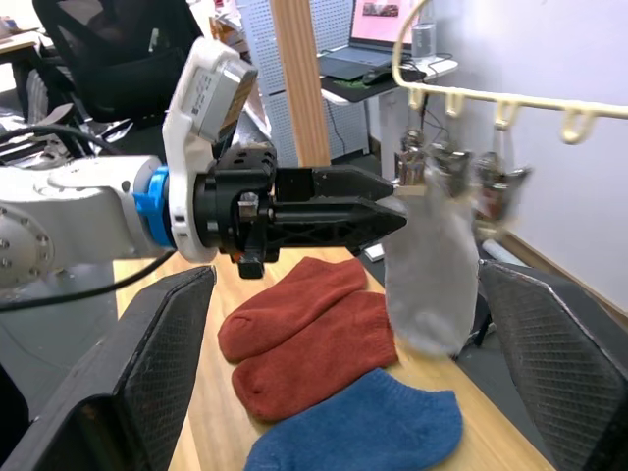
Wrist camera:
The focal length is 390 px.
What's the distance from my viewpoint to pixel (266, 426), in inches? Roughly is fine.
13 inches.
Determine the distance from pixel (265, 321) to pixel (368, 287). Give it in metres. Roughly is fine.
It comes to 0.12 metres.
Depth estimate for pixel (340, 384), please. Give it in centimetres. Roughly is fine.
35 centimetres from the camera.
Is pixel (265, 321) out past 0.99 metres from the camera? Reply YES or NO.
NO
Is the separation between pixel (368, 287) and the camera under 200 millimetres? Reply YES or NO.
NO
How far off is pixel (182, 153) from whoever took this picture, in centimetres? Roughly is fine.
20 centimetres.
